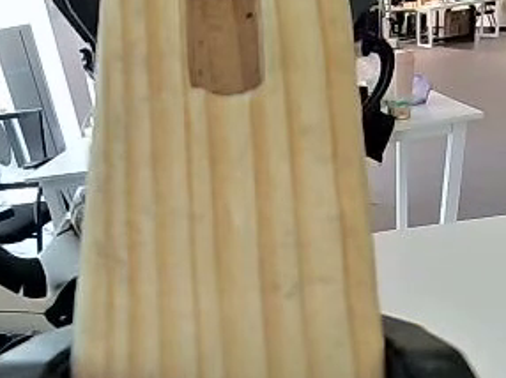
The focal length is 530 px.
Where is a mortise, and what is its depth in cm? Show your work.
Location: (222, 7)
Endpoints: (187, 10), (261, 7)
Size in the image = √((261 - 187)² + (10 - 7)²) = 74 px
Actual size ≈ 1.3 cm
Depth = focal length × actual size / size in the image = 530 × 1.3 / 74 = 9.3 cm
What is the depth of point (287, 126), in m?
0.081
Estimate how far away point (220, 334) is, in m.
0.075
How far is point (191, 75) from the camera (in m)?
0.087
